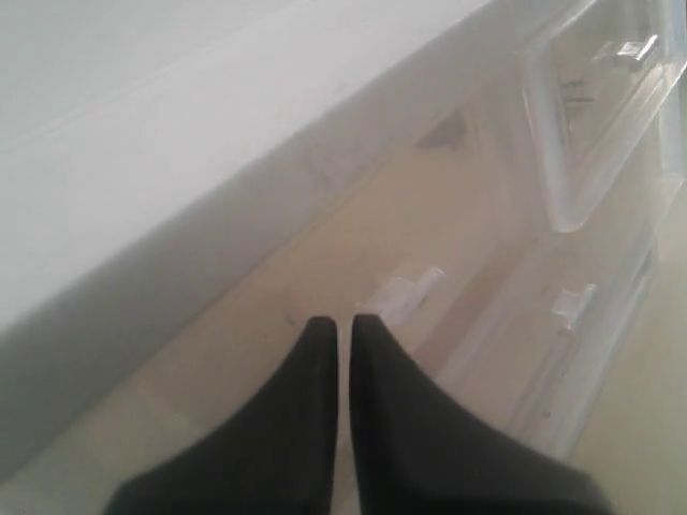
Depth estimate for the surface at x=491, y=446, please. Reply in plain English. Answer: From where the picture was taken, the surface at x=491, y=446 is about 6 centimeters away.
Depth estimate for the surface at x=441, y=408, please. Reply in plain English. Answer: From where the picture was taken, the surface at x=441, y=408 is about 8 centimeters away.
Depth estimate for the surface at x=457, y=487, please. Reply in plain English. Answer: From where the picture was taken, the surface at x=457, y=487 is about 5 centimeters away.
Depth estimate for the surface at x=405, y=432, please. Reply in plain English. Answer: From where the picture was taken, the surface at x=405, y=432 is about 7 centimeters away.
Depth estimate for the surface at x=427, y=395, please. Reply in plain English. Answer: From where the picture was taken, the surface at x=427, y=395 is about 8 centimeters away.
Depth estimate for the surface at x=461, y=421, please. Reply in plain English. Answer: From where the picture was taken, the surface at x=461, y=421 is about 7 centimeters away.
